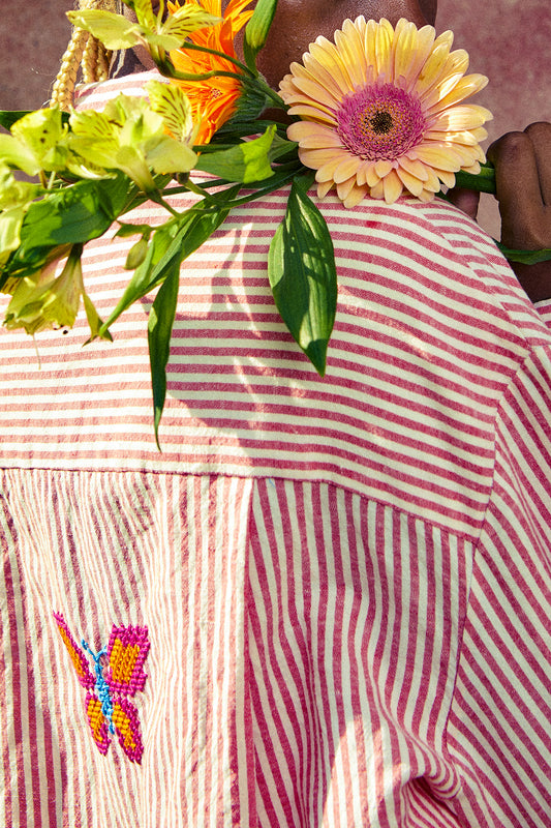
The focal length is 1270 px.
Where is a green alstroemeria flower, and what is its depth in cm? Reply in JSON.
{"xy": [129, 141], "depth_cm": 52.1}
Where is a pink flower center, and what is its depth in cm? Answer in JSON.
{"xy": [379, 122], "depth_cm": 64.9}
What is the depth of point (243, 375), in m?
0.65
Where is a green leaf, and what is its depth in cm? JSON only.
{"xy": [305, 274], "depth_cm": 62.3}
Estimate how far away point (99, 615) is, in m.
0.72
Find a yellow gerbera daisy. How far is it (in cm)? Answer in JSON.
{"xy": [386, 112], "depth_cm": 64.9}
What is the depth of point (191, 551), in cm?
65.9
